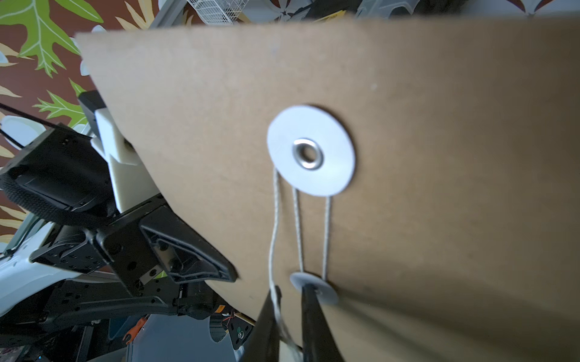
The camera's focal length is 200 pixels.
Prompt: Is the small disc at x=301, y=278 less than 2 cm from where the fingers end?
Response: Yes.

